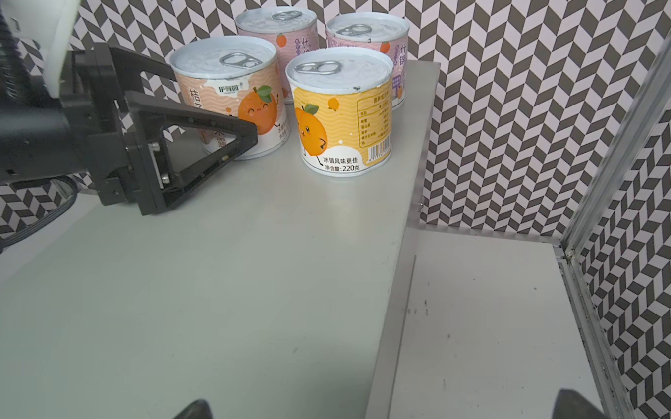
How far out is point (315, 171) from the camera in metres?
0.253

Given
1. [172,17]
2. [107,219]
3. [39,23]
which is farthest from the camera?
[172,17]

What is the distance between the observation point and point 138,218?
0.228 m

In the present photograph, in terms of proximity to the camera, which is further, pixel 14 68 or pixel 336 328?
pixel 14 68

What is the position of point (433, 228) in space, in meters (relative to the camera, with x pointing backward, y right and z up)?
(-0.715, 0.223, -0.041)

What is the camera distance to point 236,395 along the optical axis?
140 millimetres

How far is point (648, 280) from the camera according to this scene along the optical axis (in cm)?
43.7

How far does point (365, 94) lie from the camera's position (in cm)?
21.6

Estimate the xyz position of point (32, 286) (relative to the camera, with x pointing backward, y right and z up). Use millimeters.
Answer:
(-195, -160, -39)

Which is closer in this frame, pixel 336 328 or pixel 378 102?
pixel 336 328

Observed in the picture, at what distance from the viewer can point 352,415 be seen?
0.424ft

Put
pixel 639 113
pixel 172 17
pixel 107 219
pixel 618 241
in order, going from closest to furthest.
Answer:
pixel 107 219, pixel 639 113, pixel 618 241, pixel 172 17

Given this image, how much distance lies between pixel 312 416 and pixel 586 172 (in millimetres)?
645

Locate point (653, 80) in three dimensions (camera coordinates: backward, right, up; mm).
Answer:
(-436, 450, 173)

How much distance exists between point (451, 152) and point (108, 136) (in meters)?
0.538

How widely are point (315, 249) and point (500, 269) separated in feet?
1.748

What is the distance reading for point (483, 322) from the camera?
1.734 ft

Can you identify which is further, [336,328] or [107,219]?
[107,219]

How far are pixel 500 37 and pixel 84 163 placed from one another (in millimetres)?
518

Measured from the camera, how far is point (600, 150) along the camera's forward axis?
529mm

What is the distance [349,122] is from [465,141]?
1.431ft

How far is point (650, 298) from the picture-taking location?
1.402ft

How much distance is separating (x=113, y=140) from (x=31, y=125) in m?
0.044
